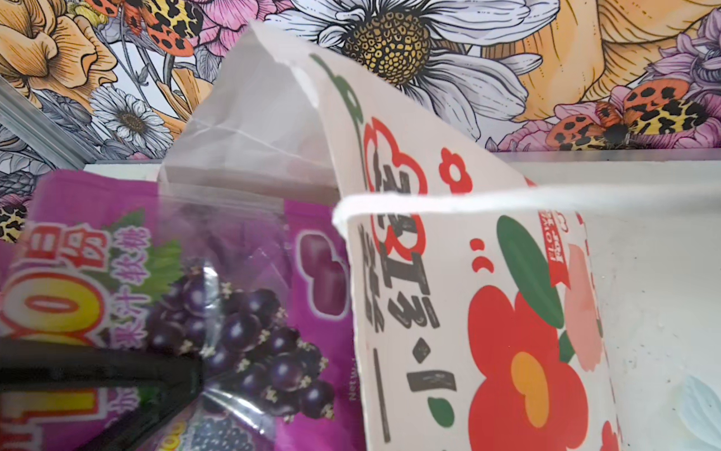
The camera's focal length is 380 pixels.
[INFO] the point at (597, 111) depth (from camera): 43 cm
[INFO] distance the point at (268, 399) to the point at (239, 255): 6 cm
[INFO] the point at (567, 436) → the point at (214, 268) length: 18 cm
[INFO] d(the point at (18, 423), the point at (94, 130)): 72 cm
